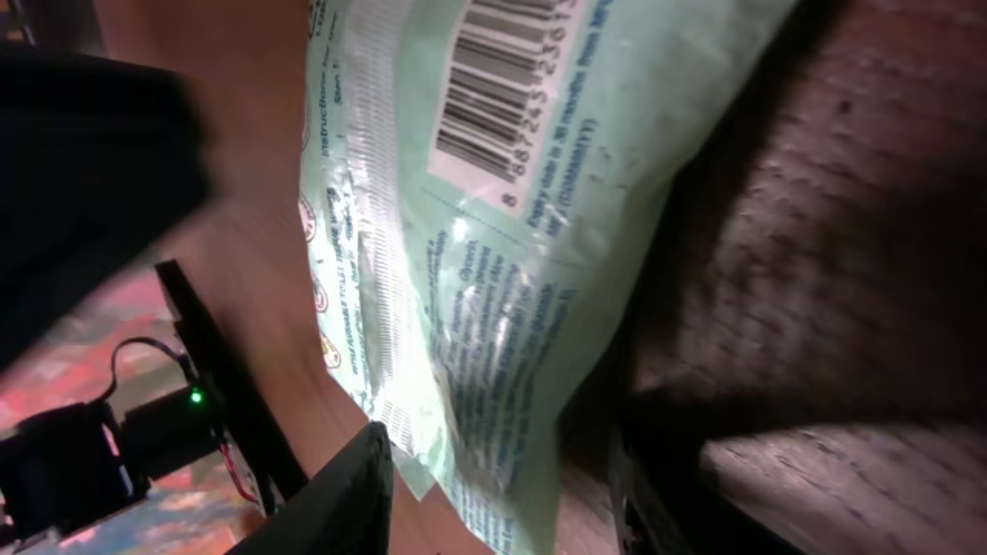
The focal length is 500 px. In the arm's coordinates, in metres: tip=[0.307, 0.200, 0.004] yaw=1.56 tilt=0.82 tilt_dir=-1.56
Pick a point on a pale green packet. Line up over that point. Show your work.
Pale green packet: pixel (512, 116)
Spot straight below the gripper: (487, 459)
Offset right in the picture ≈ 0.005 m
Offset up in the picture ≈ 0.063 m
Picture right, in the arm's axes = (cos(yaw), sin(yaw)) = (cos(1.56), sin(1.56)) = (0.011, 1.000)
Picture up, in the arm's axes = (-sin(yaw), cos(yaw)) = (-1.000, 0.011)
Move = offset right × picture right + offset up × picture up = 0.005 × (0.011, 1.000) + 0.063 × (-1.000, 0.011) = (-0.063, 0.006) m
New position = tip + move = (0.307, 0.200) + (-0.063, 0.006) = (0.244, 0.206) m
Length of the move = √((-0.063)² + 0.006²) = 0.063 m
Lined up to begin with (within 0.02 m)? 0.063 ≥ 0.02, so no
